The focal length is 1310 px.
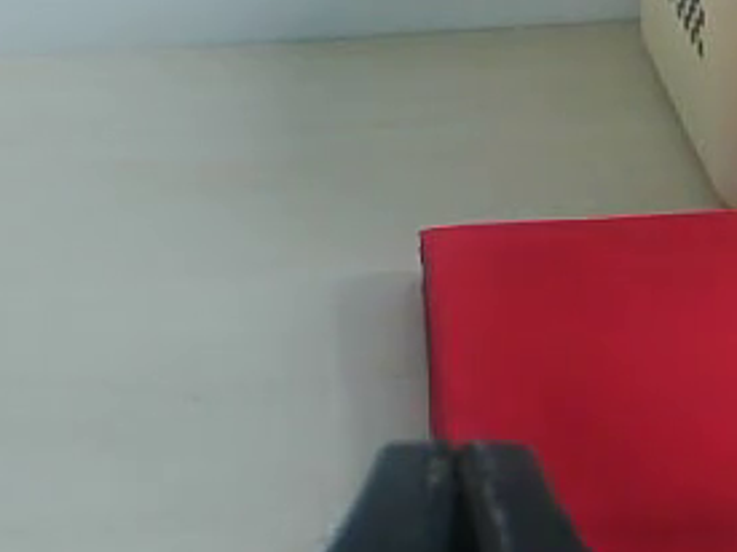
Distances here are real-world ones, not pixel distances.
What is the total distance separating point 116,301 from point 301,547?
5.78 inches

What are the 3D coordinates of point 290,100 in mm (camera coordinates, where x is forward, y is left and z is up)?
(616, 36, 82)

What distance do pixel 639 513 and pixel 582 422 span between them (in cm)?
4.1

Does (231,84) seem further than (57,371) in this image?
Yes

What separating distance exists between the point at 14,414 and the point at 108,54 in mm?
282

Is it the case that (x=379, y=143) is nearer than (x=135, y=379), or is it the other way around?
(x=135, y=379)

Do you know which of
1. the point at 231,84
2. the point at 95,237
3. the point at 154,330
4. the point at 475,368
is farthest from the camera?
the point at 231,84

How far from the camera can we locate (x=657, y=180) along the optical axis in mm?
533

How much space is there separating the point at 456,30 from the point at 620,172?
16.6cm

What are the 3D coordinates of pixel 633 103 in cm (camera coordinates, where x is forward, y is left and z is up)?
(59.0, -12.1, 7.9)

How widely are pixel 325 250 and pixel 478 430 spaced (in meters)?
0.137

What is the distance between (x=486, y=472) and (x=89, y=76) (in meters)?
0.573

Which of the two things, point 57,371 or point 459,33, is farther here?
point 459,33

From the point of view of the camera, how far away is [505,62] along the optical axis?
2.080 feet

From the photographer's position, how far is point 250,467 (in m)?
0.407

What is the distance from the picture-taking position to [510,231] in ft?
1.572

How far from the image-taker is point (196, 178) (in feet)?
1.832

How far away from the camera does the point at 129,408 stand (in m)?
0.436

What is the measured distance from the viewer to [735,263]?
0.449m

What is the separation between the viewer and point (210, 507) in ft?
1.293

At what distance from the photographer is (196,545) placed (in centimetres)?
38.2

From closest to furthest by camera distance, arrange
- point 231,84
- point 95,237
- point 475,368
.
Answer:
point 475,368
point 95,237
point 231,84

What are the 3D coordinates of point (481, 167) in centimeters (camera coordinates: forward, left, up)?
(55.1, -4.7, 4.6)
